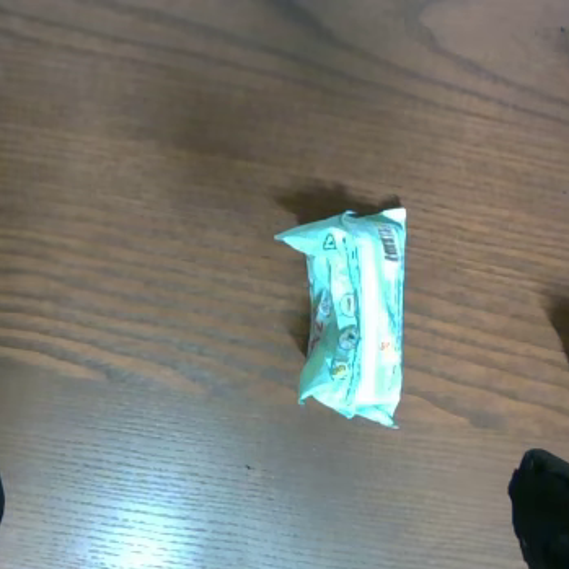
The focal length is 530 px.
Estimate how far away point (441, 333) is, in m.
0.324
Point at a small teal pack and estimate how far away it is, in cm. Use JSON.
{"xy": [351, 245], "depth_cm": 28.1}
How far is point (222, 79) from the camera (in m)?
0.326
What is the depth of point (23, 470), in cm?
30.5
